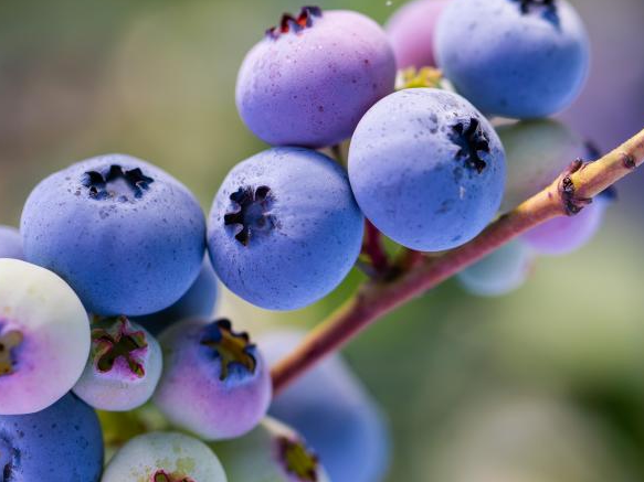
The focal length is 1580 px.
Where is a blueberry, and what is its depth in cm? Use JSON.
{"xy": [115, 234], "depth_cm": 13.5}
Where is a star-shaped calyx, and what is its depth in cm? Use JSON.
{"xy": [116, 182], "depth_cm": 13.9}
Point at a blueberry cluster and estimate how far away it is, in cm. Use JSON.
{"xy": [275, 234], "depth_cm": 13.6}
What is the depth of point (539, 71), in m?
0.15
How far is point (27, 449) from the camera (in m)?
0.14
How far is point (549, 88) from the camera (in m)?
0.15
